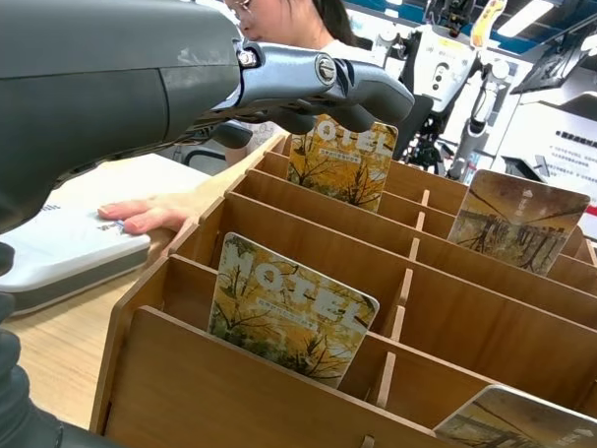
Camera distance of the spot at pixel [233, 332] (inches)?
5.8 inches
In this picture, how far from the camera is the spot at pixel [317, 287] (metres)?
0.126 metres
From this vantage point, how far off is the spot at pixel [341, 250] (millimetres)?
195 millimetres
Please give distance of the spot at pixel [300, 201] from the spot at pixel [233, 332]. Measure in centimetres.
8.5 centimetres
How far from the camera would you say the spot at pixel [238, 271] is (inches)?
5.3 inches
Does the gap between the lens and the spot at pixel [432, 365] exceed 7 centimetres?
Yes
